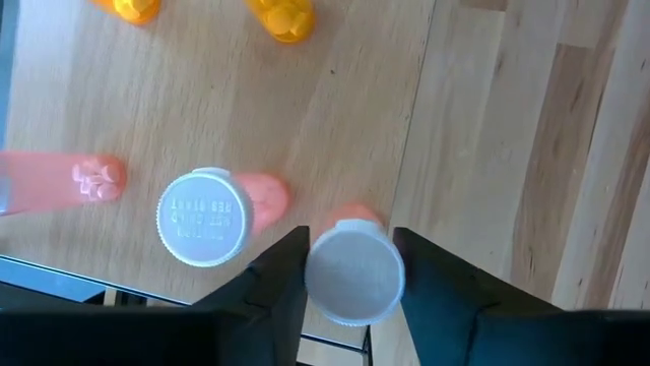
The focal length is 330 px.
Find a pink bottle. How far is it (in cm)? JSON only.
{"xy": [352, 266], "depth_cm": 8.8}
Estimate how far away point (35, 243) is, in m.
0.165
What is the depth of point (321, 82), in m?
0.145
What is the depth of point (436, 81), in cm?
27.9
